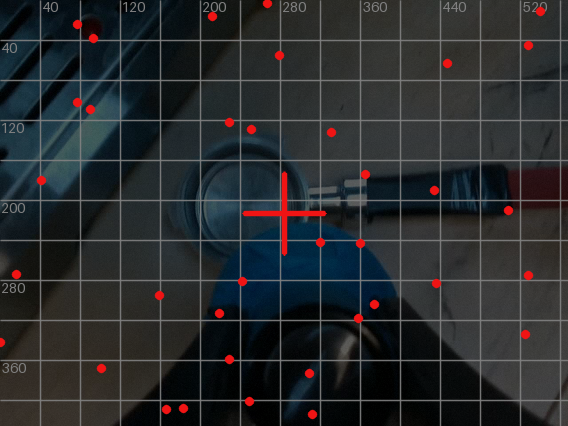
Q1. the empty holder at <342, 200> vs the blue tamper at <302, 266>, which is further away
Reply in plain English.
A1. The empty holder is farther.

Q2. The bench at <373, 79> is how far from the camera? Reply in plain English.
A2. The camera is 30.0 cm from the bench at <373, 79>.

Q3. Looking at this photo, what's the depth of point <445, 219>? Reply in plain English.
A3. Depth: 28.9 cm.

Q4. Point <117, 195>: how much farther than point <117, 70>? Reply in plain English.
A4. Estimated 4.5 cm.

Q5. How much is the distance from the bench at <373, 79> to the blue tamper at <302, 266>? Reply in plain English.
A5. I'd say 19.7 cm.

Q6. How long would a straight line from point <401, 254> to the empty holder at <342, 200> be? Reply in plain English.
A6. About 4.8 cm apart.

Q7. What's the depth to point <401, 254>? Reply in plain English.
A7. 28.4 cm from the camera.

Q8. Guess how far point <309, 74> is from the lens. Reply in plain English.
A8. The depth is 29.8 cm.

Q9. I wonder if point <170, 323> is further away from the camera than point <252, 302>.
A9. Yes.

